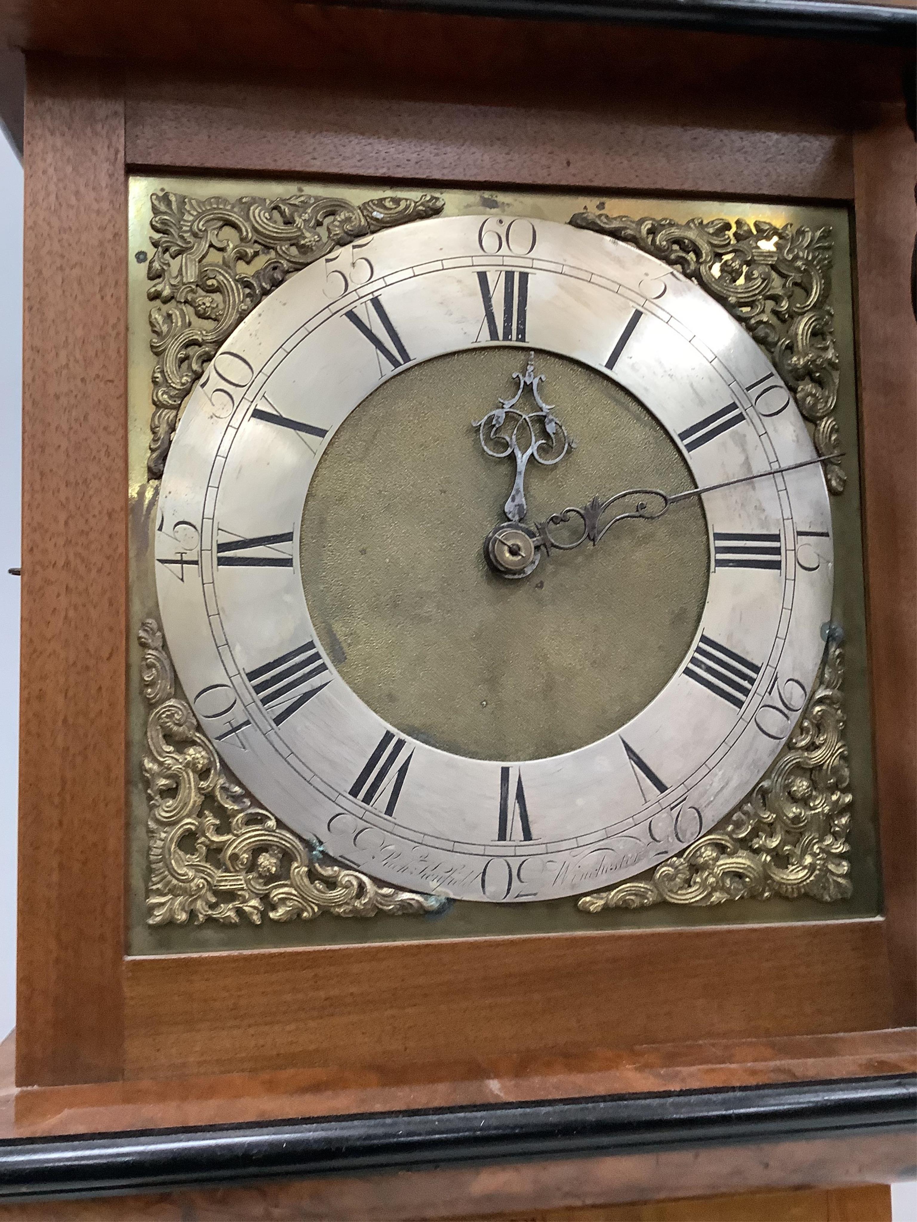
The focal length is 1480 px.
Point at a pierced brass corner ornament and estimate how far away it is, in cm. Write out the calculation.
Location: (231, 832)
Opposite edges: (138, 632), (314, 915)
Size in pixels = sqrt((314 - 138)^2 + (915 - 632)^2) = 333 px
True size ≈ 12.7 cm
Distance from the camera = focal length * true size / size in pixels = 1480 * 12.7 / 333 = 56.4 cm
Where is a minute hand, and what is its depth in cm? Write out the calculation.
Location: (642, 506)
Opposite edges: (537, 533), (843, 452)
Size in pixels = sqrt((843 - 537)^2 + (533 - 452)^2) = 317 px
True size ≈ 12.6 cm
Distance from the camera = focal length * true size / size in pixels = 1480 * 12.6 / 317 = 58.8 cm
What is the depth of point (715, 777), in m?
0.590
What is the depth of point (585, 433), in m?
0.595
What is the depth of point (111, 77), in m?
0.572
